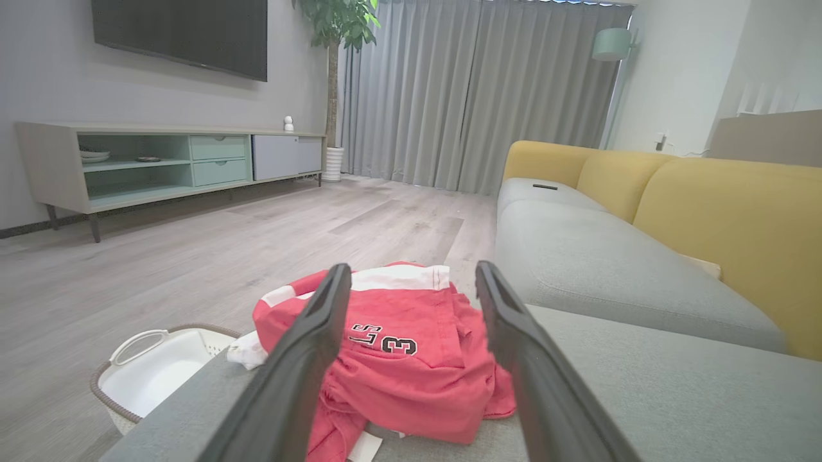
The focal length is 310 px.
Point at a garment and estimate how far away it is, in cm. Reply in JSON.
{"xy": [415, 379], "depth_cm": 25.8}
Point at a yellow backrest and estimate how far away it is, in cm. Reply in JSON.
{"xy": [732, 210], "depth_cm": 90.1}
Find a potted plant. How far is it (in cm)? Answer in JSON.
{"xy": [341, 18], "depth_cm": 283.6}
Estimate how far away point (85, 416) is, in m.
0.618
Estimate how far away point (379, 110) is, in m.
3.799
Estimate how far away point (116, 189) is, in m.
1.556
